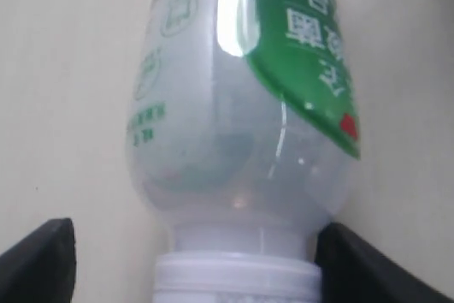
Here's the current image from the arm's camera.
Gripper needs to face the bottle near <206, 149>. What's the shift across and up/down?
right 0.0 inches; up 1.5 inches
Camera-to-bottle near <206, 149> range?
about 3.6 inches
